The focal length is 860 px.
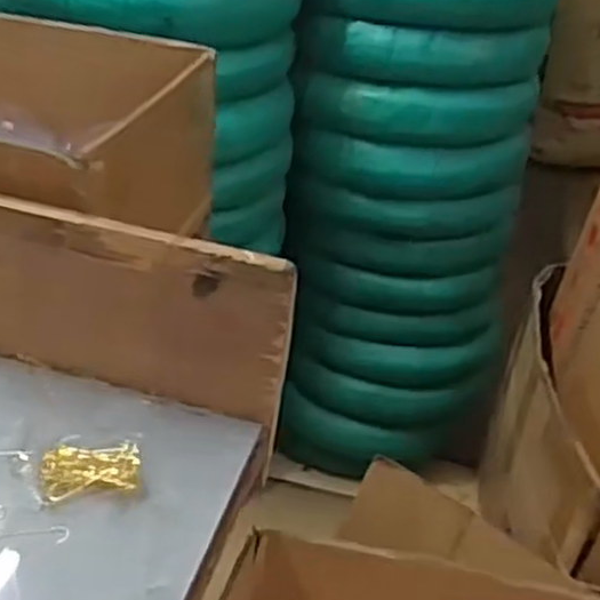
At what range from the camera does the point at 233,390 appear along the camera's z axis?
2.239 ft

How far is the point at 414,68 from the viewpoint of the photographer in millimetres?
1466

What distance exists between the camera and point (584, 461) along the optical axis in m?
1.193

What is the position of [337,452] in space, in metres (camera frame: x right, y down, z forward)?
(0.078, 0.323, 1.805)

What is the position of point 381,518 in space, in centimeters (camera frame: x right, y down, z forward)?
(12.6, 34.2, 132.9)

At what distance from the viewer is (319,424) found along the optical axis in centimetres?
178.4

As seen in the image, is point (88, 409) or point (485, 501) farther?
point (485, 501)

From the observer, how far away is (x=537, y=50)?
1548 mm

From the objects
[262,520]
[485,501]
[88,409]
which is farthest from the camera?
[485,501]

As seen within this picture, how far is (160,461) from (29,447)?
0.100m

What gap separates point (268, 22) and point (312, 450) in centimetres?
84.9

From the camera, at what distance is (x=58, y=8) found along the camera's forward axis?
1.335 meters

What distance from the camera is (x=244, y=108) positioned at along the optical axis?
1440 mm

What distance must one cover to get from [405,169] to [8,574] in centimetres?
116.3

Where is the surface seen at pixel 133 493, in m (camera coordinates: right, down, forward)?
(-0.118, 0.136, 0.587)

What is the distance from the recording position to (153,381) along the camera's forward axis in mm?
702

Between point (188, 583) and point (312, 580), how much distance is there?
203 millimetres

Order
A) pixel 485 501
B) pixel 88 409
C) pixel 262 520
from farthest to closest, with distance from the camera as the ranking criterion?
pixel 485 501 > pixel 262 520 > pixel 88 409

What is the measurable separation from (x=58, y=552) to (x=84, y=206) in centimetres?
28.4

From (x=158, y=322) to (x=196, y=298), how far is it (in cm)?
4.3

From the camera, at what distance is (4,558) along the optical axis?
53.1cm

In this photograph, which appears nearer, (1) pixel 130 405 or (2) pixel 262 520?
(1) pixel 130 405

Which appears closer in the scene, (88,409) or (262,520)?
(88,409)
